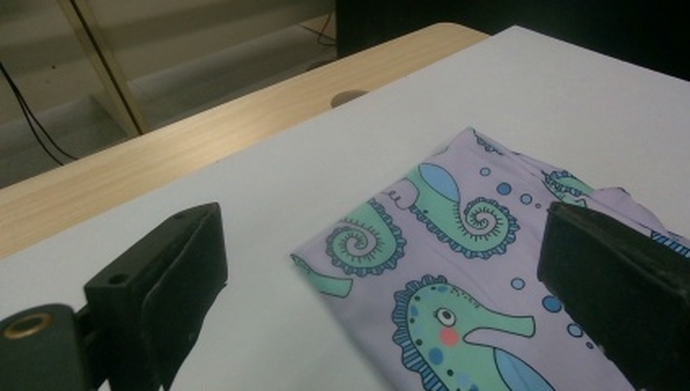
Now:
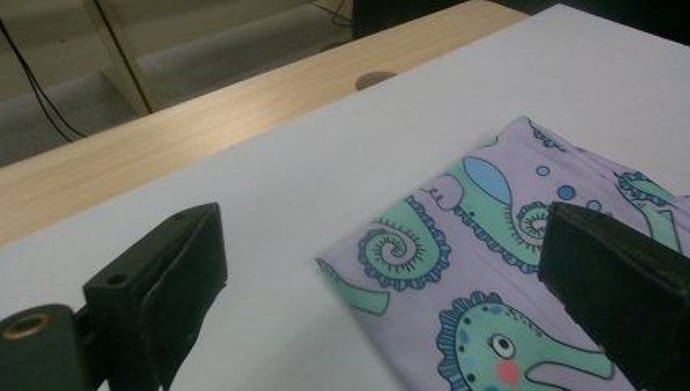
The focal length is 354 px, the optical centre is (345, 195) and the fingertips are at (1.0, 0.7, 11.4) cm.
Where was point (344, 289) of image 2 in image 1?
[314, 278]
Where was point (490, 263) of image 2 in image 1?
[439, 251]
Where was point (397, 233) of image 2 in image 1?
[360, 230]
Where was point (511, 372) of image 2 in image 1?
[452, 336]
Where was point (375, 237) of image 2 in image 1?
[341, 233]
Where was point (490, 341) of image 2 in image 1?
[436, 313]
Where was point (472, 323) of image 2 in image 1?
[421, 300]
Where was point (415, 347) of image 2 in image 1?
[374, 322]
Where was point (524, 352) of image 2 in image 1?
[463, 321]
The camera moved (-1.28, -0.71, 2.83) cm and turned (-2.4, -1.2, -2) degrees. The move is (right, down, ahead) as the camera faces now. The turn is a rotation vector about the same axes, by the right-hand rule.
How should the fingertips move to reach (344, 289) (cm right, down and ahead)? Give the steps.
Match in image 1: (314, 278)
Lens distortion: small
Corrected for the turn = (314, 278) rotated by (2.4, 1.2, 2) degrees = (319, 261)
Parallax in y = 261 - 289 = -28 px
Pixels from centre = 261 - 195 = 66 px
Depth = (focal length · move down - pixels from centre · move ahead) / parallax = (354 · (-0.71) - 66 · 2.83) / (-28) = (-251.34 - 186.78) / (-28) = -438.12 / (-28) = 15.6 cm
Right of the camera = (x - centre x) · depth / focal length = (344 - 345) · 15.6 / 354 = 0.0 cm
Down from the camera = (y - centre y) · depth / focal length = (289 - 195) · 15.6 / 354 = 4.1 cm
From the fingertips = (right, down, depth) - fingertips = (0.0, 4.1, 15.6) - (1.0, 0.7, 11.4) = (-1.0, 3.4, 4.2) cm
Would the fingertips close on that exact spot? no
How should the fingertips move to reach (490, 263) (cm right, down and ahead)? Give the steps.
Match in image 1: (439, 251)
Lens distortion: small
Corrected for the turn = (439, 251) rotated by (2.4, 1.2, 2) degrees = (445, 240)
Parallax in x = 445 - 490 = -45 px
Pixels from centre = 445 - 345 = 100 px
Depth = (focal length · move right - pixels from centre · move ahead) / parallax = (354 · (-1.28) - 100 · 2.83) / (-45) = (-453.12 - 283) / (-45) = -736.12 / (-45) = 16.4 cm
Right of the camera = (x - centre x) · depth / focal length = (490 - 345) · 16.4 / 354 = 6.7 cm
Down from the camera = (y - centre y) · depth / focal length = (263 - 195) · 16.4 / 354 = 3.2 cm
From the fingertips = (right, down, depth) - fingertips = (6.7, 3.2, 16.4) - (1.0, 0.7, 11.4) = (5.7, 2.5, 5.0) cm
Would the fingertips close on that exact spot? no
